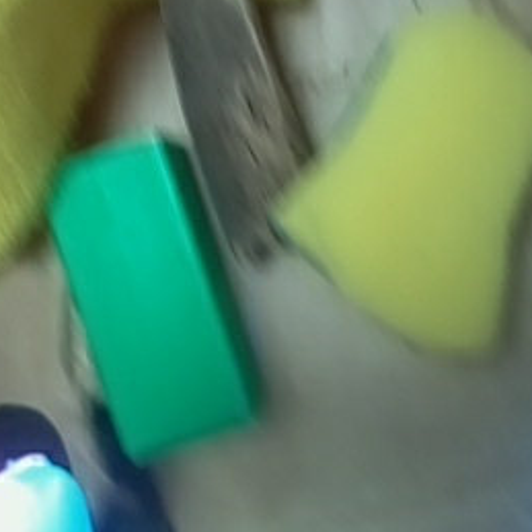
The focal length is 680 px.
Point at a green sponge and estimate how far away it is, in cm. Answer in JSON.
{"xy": [130, 222], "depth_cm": 13.8}
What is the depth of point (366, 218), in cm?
11.7
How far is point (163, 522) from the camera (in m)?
0.15
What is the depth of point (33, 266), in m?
0.15
